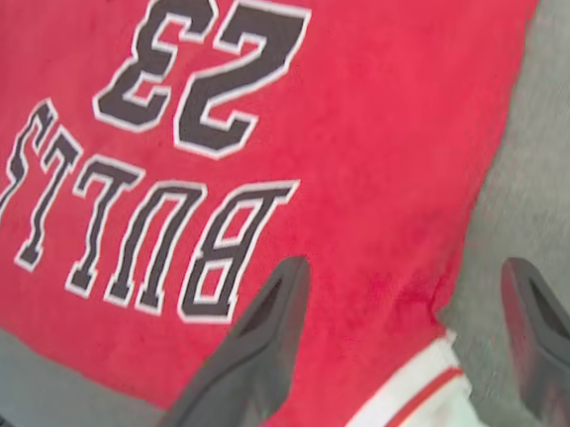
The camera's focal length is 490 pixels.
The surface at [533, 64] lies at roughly 7 inches from the camera.
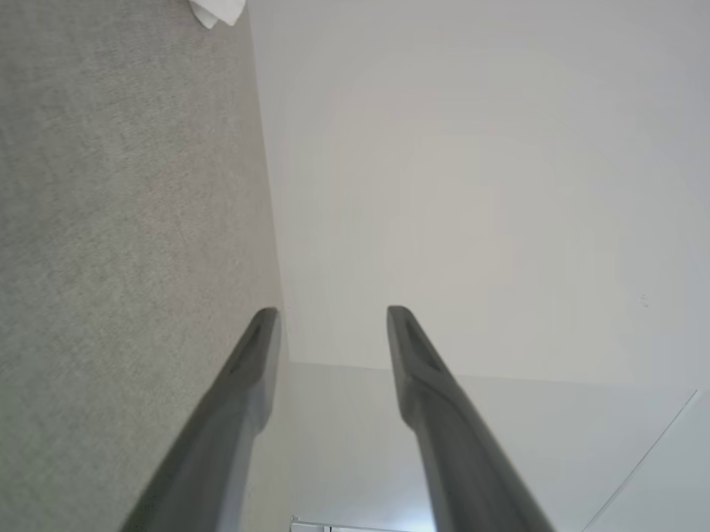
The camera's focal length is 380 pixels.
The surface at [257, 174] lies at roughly 14 inches from the camera.
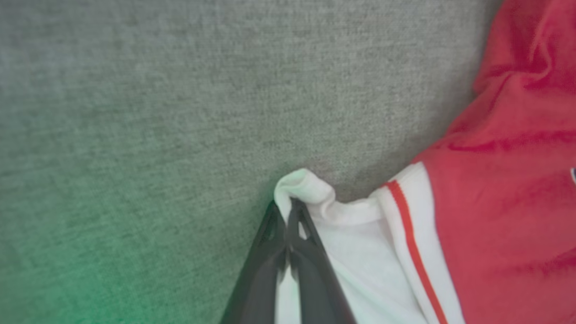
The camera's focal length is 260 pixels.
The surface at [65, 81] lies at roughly 2 inches from the camera.
